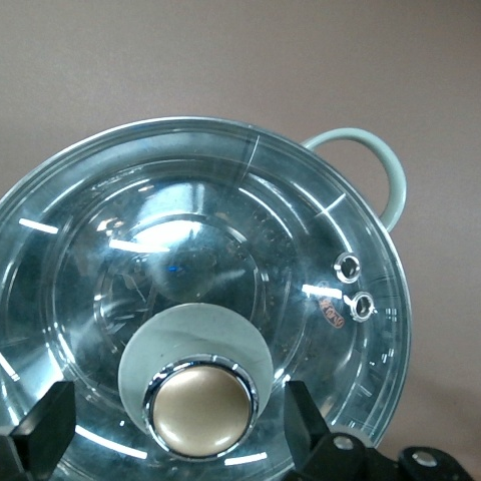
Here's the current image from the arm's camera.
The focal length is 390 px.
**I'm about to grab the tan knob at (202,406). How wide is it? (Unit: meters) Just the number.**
0.036

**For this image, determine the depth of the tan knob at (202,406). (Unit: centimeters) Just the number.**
14.2

